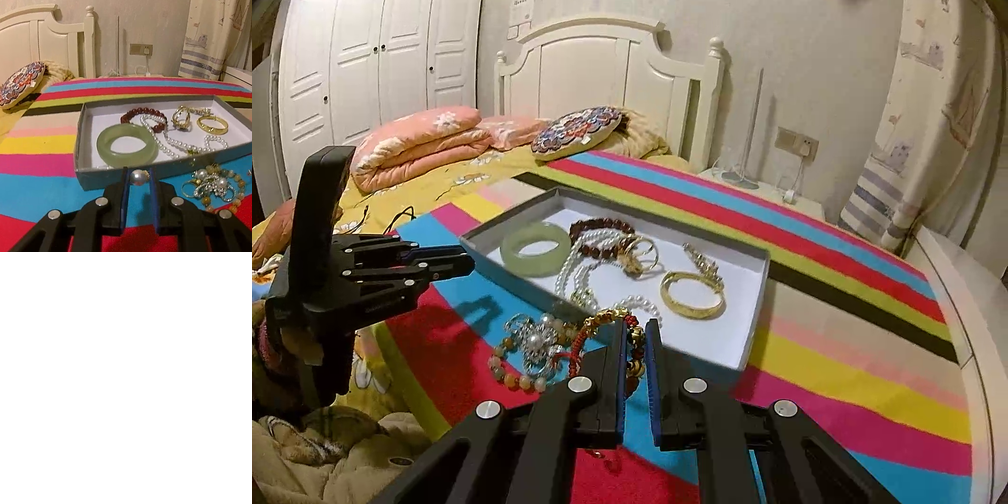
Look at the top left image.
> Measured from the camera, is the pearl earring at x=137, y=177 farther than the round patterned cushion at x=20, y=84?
Nope
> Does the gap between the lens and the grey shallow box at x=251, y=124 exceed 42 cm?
Nope
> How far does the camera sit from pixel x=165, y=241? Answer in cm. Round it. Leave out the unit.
11
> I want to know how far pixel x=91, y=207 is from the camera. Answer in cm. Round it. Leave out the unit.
7
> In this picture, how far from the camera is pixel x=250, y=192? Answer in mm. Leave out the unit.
138
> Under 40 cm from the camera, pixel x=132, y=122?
Yep
